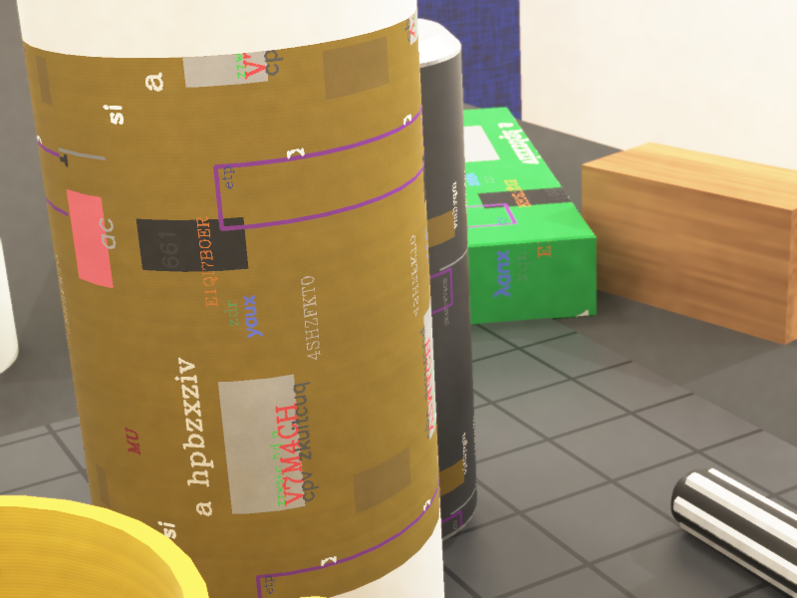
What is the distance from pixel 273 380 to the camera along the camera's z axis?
0.257m

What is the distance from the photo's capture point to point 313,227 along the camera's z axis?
0.820 feet

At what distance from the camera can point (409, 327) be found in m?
0.274

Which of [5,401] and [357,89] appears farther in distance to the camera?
[5,401]

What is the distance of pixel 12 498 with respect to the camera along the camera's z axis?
20.1cm

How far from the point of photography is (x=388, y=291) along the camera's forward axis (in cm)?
26.5

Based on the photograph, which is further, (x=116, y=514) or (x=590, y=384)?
(x=590, y=384)

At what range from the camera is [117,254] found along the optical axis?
0.253 metres

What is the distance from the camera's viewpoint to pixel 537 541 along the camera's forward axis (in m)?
0.368

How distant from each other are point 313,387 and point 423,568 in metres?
0.058

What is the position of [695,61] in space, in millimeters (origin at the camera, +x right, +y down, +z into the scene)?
(588, -470, 2743)

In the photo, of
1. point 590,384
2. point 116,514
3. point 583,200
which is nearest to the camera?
point 116,514

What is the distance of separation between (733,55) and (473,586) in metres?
2.498

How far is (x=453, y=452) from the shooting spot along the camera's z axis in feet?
1.175

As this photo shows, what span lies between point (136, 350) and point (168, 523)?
37mm

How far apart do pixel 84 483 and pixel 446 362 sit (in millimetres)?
129

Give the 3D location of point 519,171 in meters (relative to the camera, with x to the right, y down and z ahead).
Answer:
(0.051, -0.054, 0.585)
